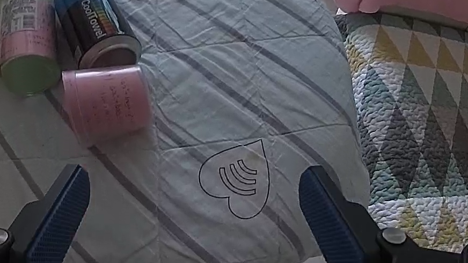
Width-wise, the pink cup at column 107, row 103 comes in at 0.068 m.
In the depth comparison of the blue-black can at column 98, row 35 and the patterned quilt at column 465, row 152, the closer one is the blue-black can.
